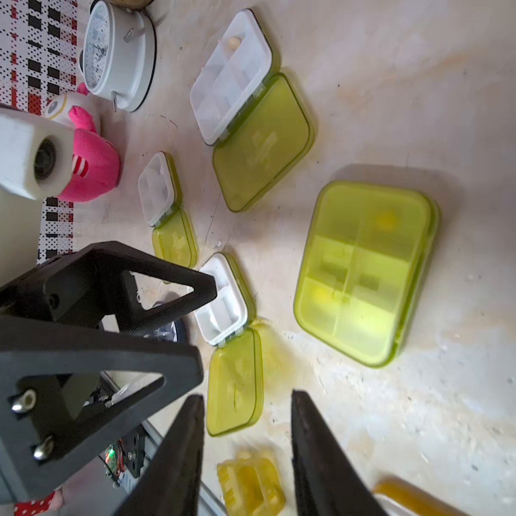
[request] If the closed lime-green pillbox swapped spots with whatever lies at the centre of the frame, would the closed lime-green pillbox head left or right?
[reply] left
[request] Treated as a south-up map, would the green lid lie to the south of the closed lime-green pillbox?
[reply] no
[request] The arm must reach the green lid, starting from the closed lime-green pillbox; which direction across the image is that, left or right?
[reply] left
